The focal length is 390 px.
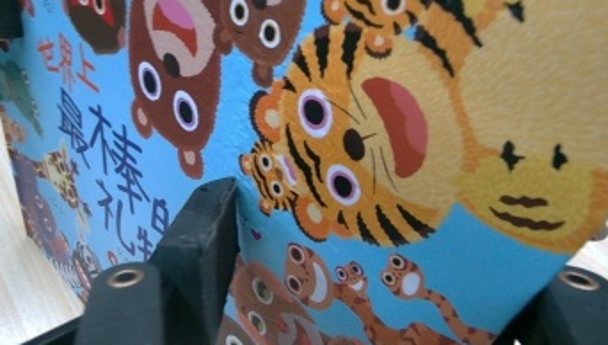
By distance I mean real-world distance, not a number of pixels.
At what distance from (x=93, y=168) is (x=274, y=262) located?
115 millimetres

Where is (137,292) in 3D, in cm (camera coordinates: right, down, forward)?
(-2.7, 1.9, 6.0)

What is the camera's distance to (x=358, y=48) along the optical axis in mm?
63

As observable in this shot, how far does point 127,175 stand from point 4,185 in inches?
9.63

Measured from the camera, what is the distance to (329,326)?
0.290ft

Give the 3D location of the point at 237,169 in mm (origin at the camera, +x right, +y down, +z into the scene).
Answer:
(-16, -1, 92)

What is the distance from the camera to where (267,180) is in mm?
86

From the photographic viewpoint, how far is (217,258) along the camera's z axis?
7.7 cm

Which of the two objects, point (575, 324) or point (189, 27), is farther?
point (189, 27)

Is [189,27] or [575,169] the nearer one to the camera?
[575,169]

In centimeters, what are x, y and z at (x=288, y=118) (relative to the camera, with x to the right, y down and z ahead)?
(-0.3, -1.1, 7.7)

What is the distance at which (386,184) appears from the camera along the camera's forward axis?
0.068 meters

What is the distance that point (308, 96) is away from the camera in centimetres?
7.2

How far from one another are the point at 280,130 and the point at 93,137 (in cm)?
11.3

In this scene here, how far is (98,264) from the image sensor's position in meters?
0.199

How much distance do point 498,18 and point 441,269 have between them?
0.131ft

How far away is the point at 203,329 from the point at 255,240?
1.11 inches

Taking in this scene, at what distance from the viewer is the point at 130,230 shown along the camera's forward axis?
0.162m

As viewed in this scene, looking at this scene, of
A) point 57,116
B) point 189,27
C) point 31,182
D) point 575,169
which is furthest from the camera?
point 31,182

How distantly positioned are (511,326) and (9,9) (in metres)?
0.210

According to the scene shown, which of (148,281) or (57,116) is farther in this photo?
(57,116)

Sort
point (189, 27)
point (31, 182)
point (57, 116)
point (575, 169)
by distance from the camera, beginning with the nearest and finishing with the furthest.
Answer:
point (575, 169)
point (189, 27)
point (57, 116)
point (31, 182)

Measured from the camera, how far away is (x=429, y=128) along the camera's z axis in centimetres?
6.0
